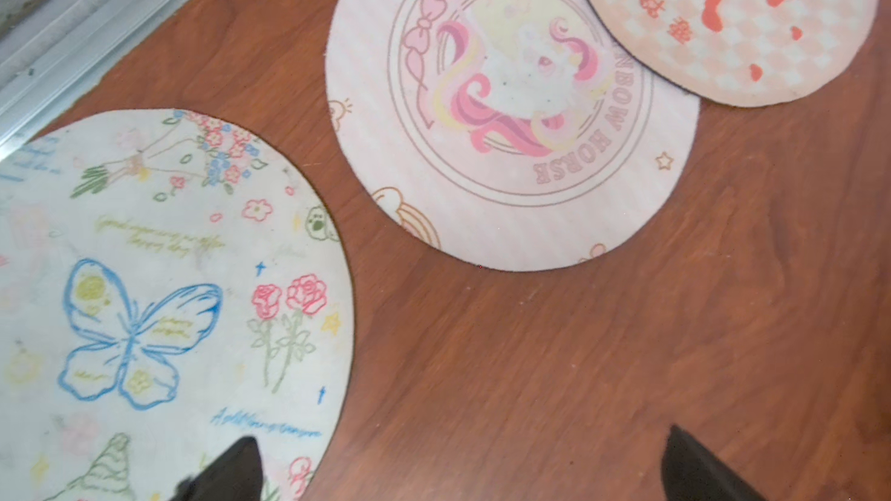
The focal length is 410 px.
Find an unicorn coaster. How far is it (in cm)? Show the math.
Location: (517, 140)
Opposite edges: (364, 185), (598, 21)
Span in pixels = sqrt((598 - 364)**2 + (185 - 21)**2) = 286 px
Real span ~ 13.4 cm
Depth = focal length * real span / span in pixels = 410 * 13.4 / 286 = 19.2 cm
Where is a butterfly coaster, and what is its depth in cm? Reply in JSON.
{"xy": [126, 304], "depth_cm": 16.0}
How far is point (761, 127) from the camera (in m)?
0.199
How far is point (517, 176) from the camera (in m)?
0.182
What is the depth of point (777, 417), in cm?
17.8
